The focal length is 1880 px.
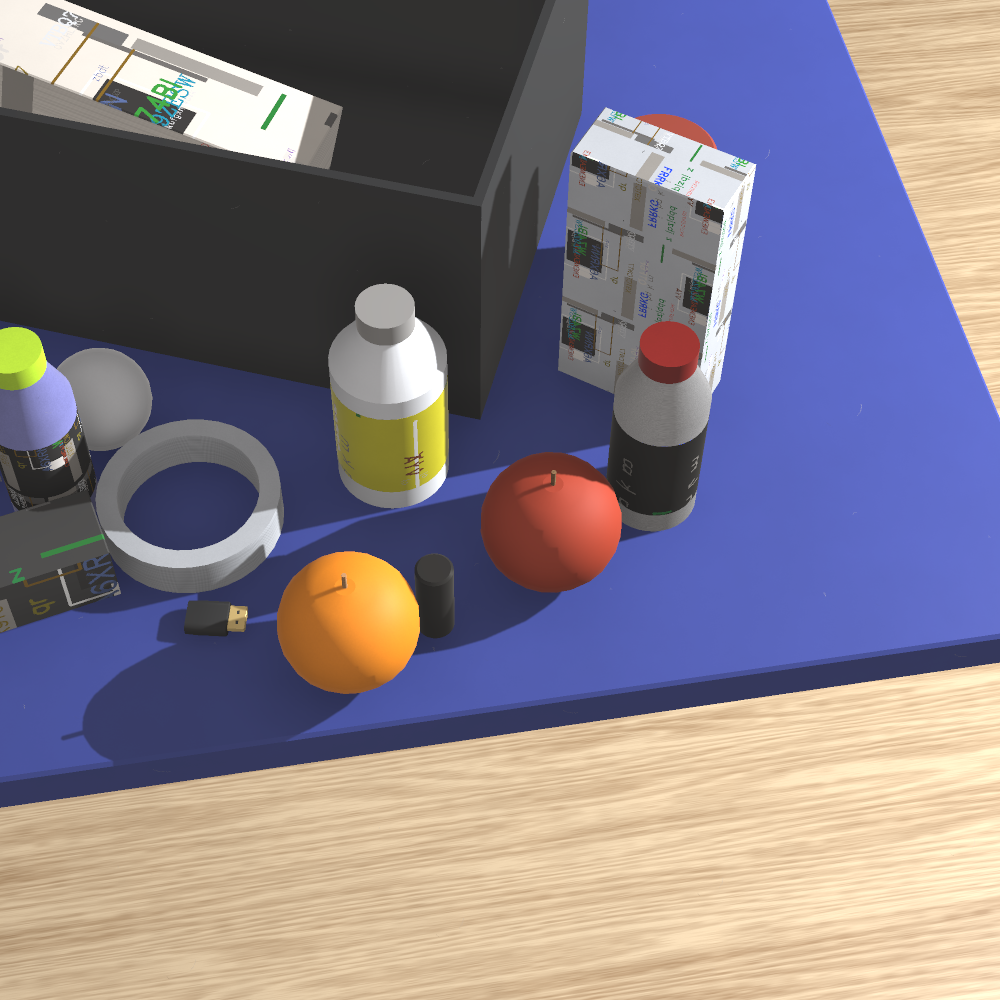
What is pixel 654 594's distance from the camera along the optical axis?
3.274 ft

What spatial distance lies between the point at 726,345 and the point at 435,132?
0.246m

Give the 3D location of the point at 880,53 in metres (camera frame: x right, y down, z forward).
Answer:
(0.494, -0.580, 2.442)

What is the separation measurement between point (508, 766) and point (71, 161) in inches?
38.79

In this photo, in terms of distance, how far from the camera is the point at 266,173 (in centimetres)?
94.7

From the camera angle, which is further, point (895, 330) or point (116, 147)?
point (895, 330)

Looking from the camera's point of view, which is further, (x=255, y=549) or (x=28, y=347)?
(x=255, y=549)

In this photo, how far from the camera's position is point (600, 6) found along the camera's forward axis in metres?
1.275

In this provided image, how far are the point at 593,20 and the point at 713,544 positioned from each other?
1.413 feet

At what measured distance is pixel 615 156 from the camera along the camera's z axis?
0.946m

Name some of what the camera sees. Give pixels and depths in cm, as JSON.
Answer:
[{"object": "ball", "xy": [108, 396], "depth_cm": 100.8}]

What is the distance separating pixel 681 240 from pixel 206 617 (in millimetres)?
312

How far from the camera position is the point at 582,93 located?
119.8cm

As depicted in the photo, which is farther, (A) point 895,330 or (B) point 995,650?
(A) point 895,330

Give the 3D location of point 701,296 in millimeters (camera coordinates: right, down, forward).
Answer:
(105, -106, 978)

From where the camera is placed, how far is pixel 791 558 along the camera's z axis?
101.3 centimetres

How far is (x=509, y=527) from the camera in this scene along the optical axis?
0.954m

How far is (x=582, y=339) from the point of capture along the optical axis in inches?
41.51
